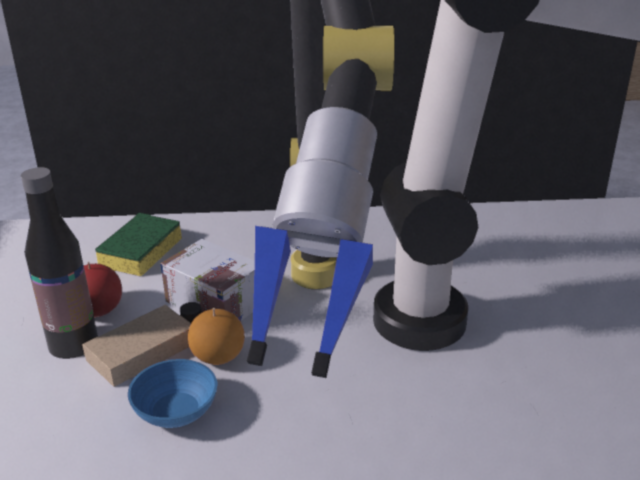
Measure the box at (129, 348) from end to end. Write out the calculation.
Physical span ~ 12.1 cm
Opposite edges: (93, 367), (187, 321)
Apparent span = sqrt((187 - 93)**2 + (367 - 321)**2) = 105 px
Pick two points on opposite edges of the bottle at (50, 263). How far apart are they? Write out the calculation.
Physical span ~ 5.9 cm
Opposite edges: (28, 269), (81, 256)
Apparent span = sqrt((81 - 28)**2 + (269 - 256)**2) = 55 px
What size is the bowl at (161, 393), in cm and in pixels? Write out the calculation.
Physical span ~ 9.3 cm
Opposite edges: (127, 393), (215, 393)
Apparent span = 215 - 127 = 88 px
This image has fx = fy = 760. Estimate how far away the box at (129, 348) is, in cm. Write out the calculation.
Depth = focal length * physical span / apparent span = 760 * 12.1 / 105 = 87.6 cm
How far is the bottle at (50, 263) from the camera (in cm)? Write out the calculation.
Depth = focal length * physical span / apparent span = 760 * 5.9 / 55 = 81.5 cm
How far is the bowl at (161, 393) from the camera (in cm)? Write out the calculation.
Depth = focal length * physical span / apparent span = 760 * 9.3 / 88 = 80.3 cm
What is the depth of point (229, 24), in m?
1.34
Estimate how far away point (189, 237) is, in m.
1.15
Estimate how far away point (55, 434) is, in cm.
80.1
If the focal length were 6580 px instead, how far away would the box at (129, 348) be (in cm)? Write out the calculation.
Depth = focal length * physical span / apparent span = 6580 * 12.1 / 105 = 758.3 cm
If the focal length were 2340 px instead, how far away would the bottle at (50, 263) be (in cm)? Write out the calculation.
Depth = focal length * physical span / apparent span = 2340 * 5.9 / 55 = 251.0 cm
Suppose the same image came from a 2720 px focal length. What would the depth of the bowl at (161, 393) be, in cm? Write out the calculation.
Depth = focal length * physical span / apparent span = 2720 * 9.3 / 88 = 287.5 cm
